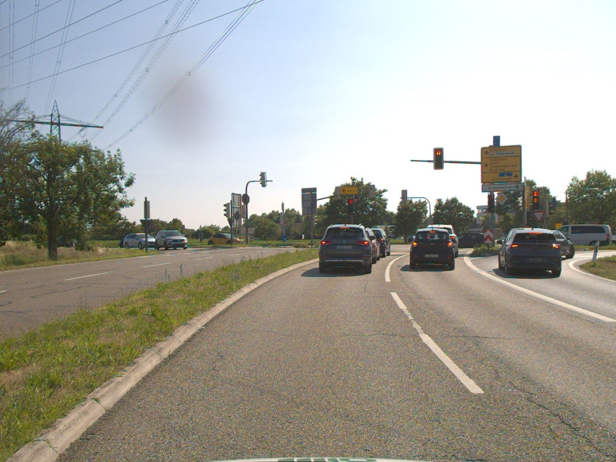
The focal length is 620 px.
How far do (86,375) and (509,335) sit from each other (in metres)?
5.87

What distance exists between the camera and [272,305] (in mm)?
11818

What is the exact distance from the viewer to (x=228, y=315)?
34.5 ft

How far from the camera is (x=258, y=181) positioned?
56494 mm

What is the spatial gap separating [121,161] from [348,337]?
24762 millimetres

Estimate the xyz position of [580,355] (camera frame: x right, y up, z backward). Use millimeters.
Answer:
(3250, -1417, -7494)

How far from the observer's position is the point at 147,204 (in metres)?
41.0

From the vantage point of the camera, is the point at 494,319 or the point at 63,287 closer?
the point at 494,319

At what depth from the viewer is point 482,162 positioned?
40360 mm

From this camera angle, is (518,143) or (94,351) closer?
(94,351)

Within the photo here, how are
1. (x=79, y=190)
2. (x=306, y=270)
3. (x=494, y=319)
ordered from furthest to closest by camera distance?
(x=79, y=190) > (x=306, y=270) > (x=494, y=319)

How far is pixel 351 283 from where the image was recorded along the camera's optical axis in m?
16.9

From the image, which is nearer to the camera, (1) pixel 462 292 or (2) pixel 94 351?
(2) pixel 94 351

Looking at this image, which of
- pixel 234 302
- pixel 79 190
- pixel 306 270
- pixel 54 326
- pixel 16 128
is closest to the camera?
pixel 54 326

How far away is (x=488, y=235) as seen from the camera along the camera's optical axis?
1410 inches

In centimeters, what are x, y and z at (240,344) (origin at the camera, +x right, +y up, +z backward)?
(-88, -139, -798)

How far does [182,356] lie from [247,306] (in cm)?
452

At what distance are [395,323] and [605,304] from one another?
548 cm

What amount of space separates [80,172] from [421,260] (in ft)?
52.0

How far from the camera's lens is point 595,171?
259 feet

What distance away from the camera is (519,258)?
68.0ft

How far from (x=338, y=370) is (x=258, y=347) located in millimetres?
1539

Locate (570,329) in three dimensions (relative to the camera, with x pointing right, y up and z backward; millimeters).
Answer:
(3994, -1430, -9555)
